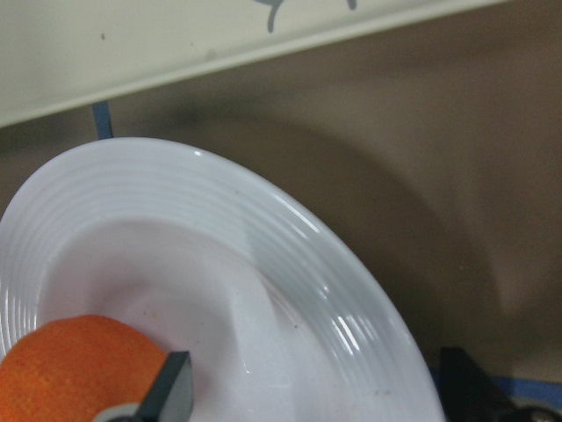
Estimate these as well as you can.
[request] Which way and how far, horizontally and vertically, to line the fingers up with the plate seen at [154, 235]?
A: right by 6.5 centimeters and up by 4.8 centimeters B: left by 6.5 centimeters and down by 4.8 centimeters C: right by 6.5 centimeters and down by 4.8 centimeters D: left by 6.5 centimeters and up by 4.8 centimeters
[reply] D
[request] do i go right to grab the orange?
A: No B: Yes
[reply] A
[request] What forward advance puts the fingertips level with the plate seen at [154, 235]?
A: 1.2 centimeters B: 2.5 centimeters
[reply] A
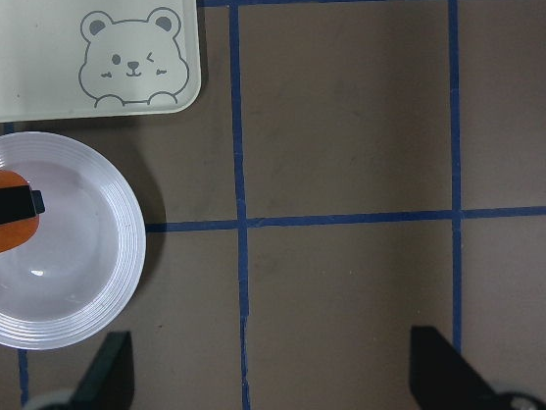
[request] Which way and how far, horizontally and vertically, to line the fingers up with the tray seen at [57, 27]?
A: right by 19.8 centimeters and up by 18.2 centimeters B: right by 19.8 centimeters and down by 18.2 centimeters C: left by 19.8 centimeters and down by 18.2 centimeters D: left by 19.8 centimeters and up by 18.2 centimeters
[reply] D
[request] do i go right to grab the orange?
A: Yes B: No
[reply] B
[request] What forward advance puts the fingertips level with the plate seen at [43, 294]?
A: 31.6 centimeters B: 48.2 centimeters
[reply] A
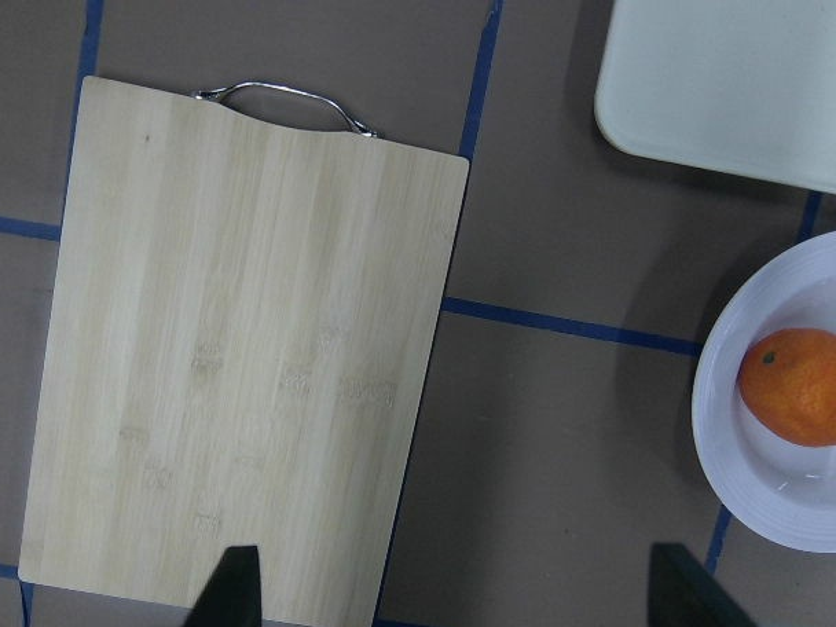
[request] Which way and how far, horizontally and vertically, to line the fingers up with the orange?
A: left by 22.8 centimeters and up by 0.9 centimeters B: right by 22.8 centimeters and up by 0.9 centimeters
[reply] B
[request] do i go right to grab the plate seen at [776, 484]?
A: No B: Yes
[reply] B
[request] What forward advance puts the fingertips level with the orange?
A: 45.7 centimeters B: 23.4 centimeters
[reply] B
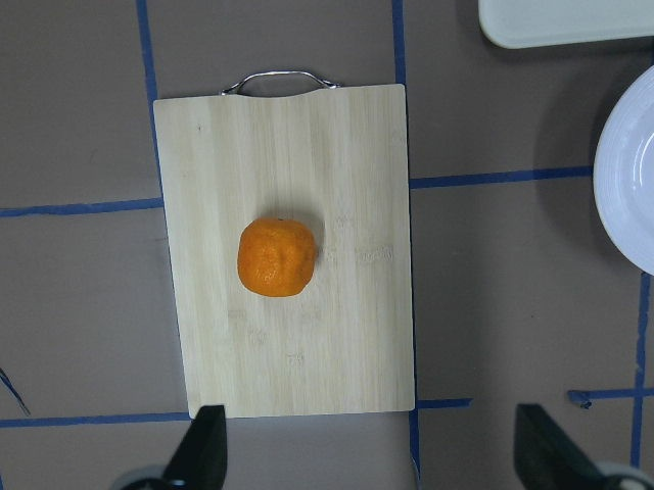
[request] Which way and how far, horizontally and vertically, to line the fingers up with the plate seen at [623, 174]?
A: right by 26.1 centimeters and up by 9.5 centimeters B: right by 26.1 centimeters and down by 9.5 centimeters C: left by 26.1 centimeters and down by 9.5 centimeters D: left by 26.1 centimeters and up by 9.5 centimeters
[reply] A
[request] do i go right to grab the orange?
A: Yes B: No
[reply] B
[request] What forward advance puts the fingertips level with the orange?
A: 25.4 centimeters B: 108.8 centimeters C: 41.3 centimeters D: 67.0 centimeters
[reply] A
